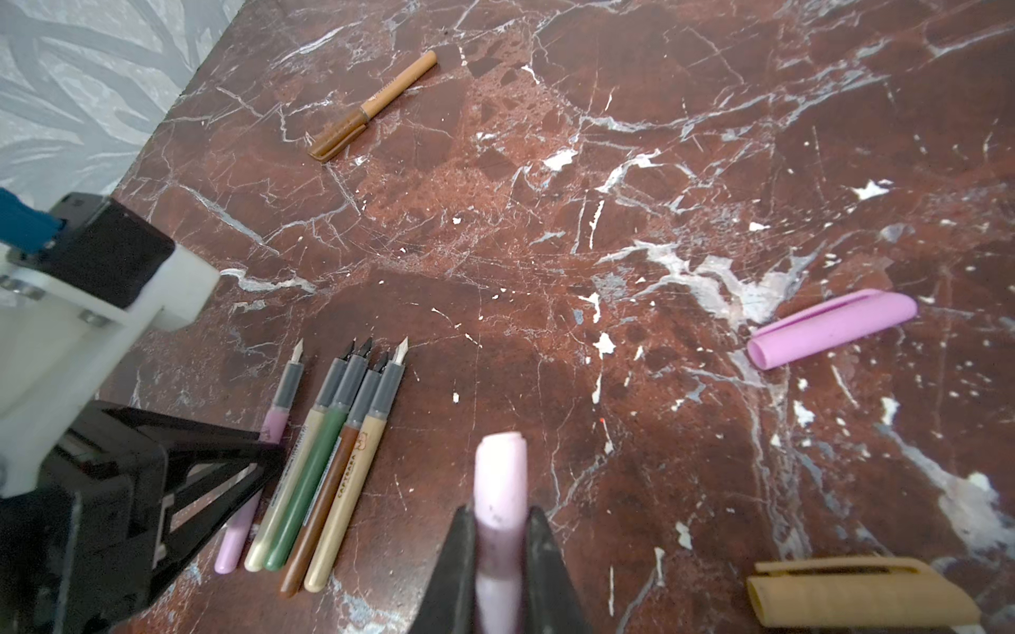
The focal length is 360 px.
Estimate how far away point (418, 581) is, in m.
0.166
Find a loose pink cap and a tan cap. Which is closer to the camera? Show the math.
Loose pink cap: at (829, 328), depth ≈ 14.6 cm
Tan cap: at (858, 589), depth ≈ 11.6 cm
Comparison: 11.6 < 14.6
Closer to the camera: tan cap
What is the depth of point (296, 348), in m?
0.239
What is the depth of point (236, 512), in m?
0.202
